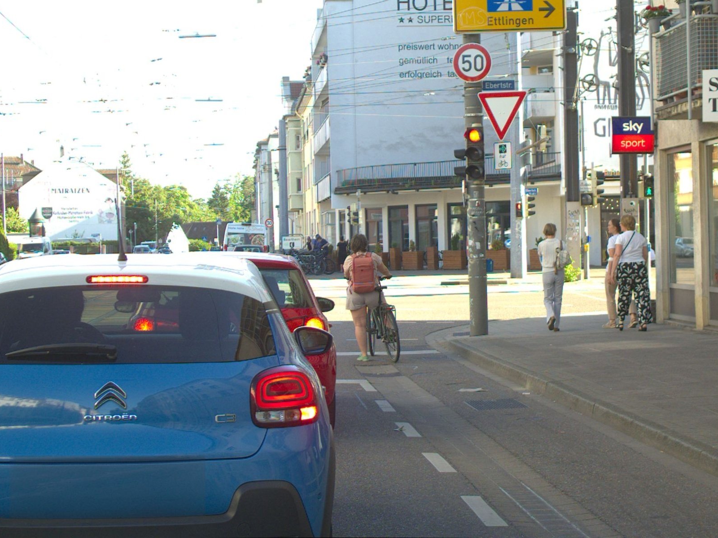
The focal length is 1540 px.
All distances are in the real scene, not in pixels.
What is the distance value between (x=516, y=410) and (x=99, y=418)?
909 centimetres

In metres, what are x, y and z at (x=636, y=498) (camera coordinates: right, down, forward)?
(1.67, 1.37, 9.29)

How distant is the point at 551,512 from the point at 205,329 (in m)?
3.84

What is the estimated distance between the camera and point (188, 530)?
18.2 feet

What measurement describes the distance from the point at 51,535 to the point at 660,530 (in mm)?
3907

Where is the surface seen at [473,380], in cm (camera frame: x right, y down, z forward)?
(129, 124, 1728)

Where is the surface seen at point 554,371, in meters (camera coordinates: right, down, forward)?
(2.10, 1.09, 16.48)

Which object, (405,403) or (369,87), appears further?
(369,87)

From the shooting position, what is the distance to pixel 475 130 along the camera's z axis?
244ft

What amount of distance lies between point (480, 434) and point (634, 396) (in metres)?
1.83

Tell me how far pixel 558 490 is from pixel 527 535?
1538mm

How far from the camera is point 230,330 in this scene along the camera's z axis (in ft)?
19.1

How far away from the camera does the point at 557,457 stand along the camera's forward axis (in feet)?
36.3

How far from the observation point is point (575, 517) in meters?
8.79

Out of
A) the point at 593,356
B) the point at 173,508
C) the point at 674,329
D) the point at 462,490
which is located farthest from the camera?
the point at 674,329

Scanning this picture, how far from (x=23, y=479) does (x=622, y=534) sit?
381cm

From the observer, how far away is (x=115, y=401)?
5441 mm

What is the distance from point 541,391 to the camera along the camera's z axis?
15.8 metres

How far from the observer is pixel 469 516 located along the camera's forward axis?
342 inches

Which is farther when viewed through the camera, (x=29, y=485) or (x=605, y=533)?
(x=605, y=533)

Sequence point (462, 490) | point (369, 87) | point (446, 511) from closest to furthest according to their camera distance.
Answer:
point (446, 511) < point (462, 490) < point (369, 87)

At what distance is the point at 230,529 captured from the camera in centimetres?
555

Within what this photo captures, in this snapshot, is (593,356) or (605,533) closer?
(605,533)
